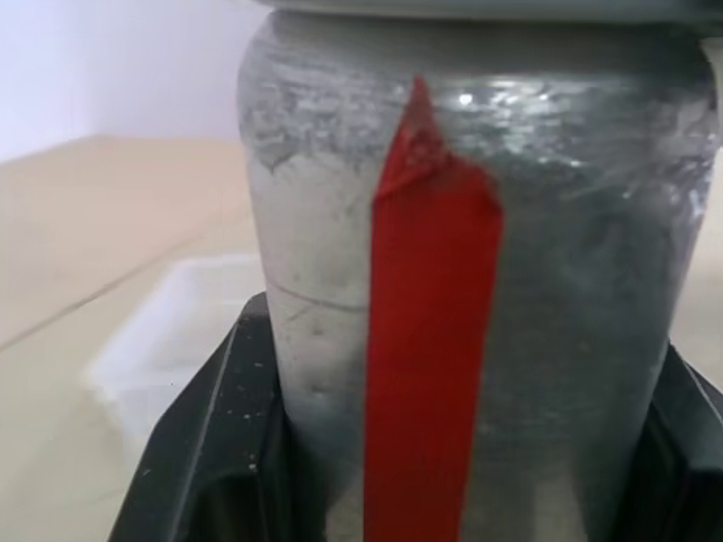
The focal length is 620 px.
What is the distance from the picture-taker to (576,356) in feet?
0.18

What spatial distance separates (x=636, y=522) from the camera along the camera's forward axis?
0.07 m

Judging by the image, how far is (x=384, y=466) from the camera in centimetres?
6.1

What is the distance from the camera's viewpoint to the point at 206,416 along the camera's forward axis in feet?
0.21

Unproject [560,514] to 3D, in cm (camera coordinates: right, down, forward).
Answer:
(2.1, 2.6, 6.4)

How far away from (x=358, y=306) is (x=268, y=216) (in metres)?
0.01

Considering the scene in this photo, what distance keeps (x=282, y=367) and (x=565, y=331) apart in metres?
0.03

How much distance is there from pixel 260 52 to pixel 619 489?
2.36 inches

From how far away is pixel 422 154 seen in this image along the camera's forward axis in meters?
0.06

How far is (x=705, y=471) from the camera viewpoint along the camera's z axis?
57 mm

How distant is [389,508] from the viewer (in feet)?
0.21

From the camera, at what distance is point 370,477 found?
61mm

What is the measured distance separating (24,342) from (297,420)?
0.986 feet

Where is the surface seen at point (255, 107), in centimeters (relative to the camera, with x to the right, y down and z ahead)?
(-1.1, -1.6, 6.1)

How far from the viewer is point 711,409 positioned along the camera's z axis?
6.4 centimetres

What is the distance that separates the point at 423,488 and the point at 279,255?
0.03 m

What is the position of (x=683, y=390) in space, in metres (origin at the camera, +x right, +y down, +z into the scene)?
(0.035, 0.013, 0.066)
